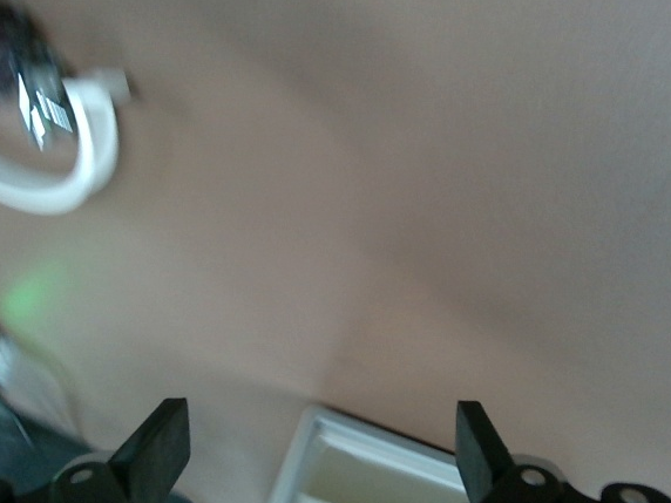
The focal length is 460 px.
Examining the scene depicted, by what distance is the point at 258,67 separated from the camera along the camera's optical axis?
25.2cm

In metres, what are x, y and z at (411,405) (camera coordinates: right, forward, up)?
(0.069, 0.411, -0.140)

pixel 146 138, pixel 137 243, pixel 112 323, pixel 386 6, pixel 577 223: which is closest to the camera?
pixel 386 6

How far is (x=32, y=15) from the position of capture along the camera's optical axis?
27.0 centimetres

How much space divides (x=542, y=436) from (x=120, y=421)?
1.677 feet

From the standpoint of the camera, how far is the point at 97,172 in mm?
309

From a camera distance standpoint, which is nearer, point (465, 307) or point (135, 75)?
point (135, 75)

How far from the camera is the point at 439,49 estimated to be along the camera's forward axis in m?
0.22

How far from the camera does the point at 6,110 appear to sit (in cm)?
32.1

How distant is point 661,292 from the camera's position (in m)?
0.27

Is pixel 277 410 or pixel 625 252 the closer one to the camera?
pixel 625 252

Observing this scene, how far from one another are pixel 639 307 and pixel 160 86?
32.9 cm

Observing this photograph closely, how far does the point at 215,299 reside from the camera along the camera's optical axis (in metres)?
0.39

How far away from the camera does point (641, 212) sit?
24.3 cm

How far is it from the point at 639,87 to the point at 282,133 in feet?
0.61

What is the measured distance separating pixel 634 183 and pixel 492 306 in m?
0.12

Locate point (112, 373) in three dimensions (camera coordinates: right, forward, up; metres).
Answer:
(-0.253, 0.520, -0.138)
